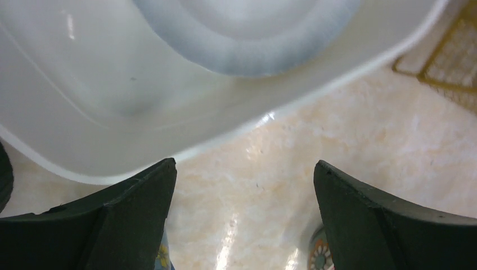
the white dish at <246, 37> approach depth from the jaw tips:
132 mm.
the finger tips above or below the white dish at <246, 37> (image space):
Below.
